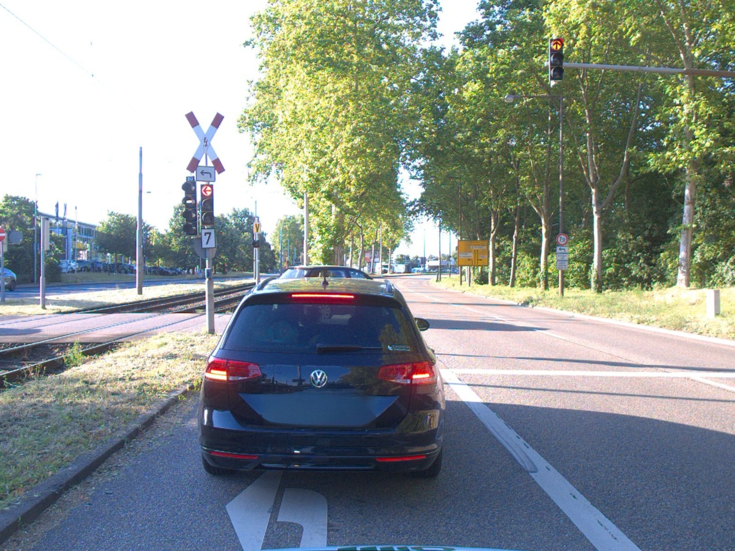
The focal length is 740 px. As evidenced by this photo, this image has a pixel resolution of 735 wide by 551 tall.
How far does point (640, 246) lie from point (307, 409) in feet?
164

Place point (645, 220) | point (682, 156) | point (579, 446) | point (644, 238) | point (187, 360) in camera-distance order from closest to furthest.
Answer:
point (579, 446)
point (187, 360)
point (682, 156)
point (645, 220)
point (644, 238)

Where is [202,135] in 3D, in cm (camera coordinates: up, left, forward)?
(277, 342, 1531)

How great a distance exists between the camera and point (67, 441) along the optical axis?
237 inches

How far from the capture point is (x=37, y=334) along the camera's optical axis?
1715 cm

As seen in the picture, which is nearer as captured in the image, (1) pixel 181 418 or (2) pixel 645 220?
(1) pixel 181 418

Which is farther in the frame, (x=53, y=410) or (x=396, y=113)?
(x=396, y=113)

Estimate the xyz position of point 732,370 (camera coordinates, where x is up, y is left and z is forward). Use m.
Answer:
(-1.49, -5.99, 12.27)

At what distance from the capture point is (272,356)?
4.84m

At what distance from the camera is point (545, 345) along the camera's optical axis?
1626cm

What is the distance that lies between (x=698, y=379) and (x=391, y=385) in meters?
8.15

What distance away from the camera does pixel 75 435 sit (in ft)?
20.6

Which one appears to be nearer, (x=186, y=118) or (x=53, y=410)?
(x=53, y=410)

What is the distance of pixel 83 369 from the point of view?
10.5 meters

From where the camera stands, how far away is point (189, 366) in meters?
10.7

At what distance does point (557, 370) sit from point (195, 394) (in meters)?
5.96

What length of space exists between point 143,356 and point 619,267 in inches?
1821

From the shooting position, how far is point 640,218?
52.1m

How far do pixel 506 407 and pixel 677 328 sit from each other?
14195 millimetres

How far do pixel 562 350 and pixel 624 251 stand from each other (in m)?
39.8

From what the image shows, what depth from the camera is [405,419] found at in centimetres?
490

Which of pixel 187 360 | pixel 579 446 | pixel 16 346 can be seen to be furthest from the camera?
pixel 16 346

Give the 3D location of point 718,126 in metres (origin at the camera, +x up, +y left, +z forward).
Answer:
(6.74, -16.60, 35.32)
